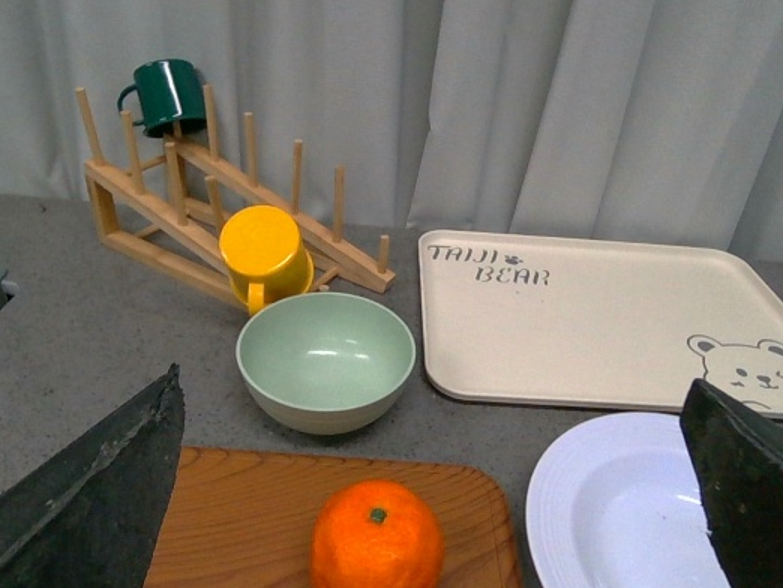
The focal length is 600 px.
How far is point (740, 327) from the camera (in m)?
0.62
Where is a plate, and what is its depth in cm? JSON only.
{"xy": [630, 534], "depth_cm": 39.8}
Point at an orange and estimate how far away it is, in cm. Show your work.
Location: (377, 557)
Edges: (309, 557), (444, 557)
Apparent span = 444 - 309 = 135 px
Actual span: about 7.1 cm
Depth = focal length * actual span / apparent span = 600 * 7.1 / 135 = 31.6 cm
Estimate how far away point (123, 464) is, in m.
0.08
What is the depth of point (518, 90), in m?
0.66
